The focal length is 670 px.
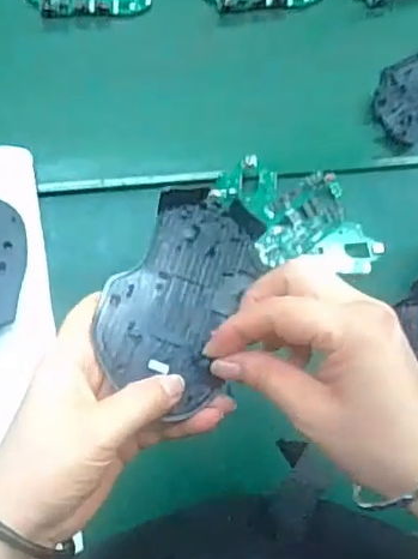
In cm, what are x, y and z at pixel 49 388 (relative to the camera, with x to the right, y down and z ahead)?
(-7.4, 5.0, 30.3)

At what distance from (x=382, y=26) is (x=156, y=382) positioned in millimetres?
412

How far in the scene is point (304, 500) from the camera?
0.372 metres

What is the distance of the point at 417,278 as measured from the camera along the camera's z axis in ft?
1.827

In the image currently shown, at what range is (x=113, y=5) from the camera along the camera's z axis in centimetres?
56.4

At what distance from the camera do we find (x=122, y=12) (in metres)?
0.566

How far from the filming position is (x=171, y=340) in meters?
0.338

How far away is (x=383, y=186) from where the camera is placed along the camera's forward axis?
1.920 ft

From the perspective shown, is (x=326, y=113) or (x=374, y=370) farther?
(x=326, y=113)

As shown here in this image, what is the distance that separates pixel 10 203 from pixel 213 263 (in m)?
0.234

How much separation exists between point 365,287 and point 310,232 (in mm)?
63

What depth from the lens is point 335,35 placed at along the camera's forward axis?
589mm

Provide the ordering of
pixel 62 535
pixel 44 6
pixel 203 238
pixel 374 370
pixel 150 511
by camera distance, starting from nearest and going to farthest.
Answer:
1. pixel 374 370
2. pixel 62 535
3. pixel 203 238
4. pixel 150 511
5. pixel 44 6

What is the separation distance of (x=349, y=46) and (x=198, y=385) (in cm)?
37.1

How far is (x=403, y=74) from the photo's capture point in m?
0.589

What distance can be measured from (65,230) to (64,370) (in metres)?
0.246

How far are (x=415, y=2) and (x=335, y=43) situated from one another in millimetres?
76

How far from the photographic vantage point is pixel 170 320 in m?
0.341

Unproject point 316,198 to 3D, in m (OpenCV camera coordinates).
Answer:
(0.084, -0.062, 0.544)

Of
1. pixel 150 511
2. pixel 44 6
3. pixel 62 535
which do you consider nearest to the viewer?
pixel 62 535

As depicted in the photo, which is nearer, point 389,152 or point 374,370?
point 374,370

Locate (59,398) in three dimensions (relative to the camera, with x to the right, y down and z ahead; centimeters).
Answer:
(-6.8, 5.4, 29.9)

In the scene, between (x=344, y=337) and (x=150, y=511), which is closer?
(x=344, y=337)
